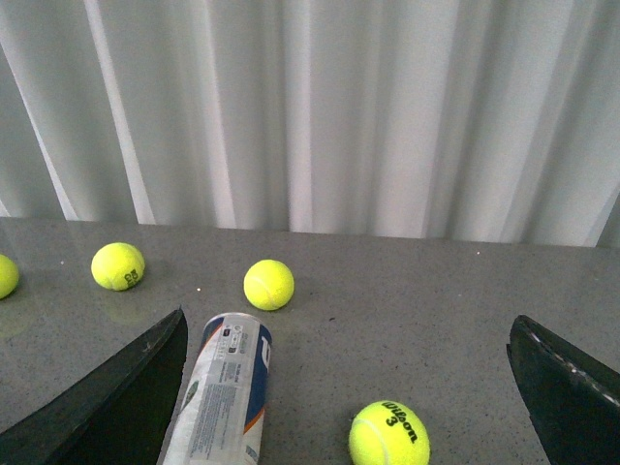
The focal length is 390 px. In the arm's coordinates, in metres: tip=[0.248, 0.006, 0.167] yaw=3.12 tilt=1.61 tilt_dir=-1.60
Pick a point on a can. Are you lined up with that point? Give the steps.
Can: pixel (225, 398)
Spot straight below the gripper: below the picture
Error right in the picture ≈ -0.087 m
Error up in the picture ≈ 0.150 m
Picture right, in the arm's axes = (cos(yaw), sin(yaw)) = (cos(3.12), sin(3.12)) = (-1.000, 0.022)
Picture up, in the arm's axes = (-sin(yaw), cos(yaw)) = (-0.022, -1.000)
Move = error right × picture right + error up × picture up = -0.087 × (-1.000, 0.022) + 0.150 × (-0.022, -1.000) = (0.084, -0.152) m
New position = tip + move = (0.248, 0.006) + (0.084, -0.152) = (0.332, -0.146) m
Distance to move = √(0.084² + (-0.152)²) = 0.174 m
Lined up (within 0.02 m)? 0.174 ≥ 0.02, so no
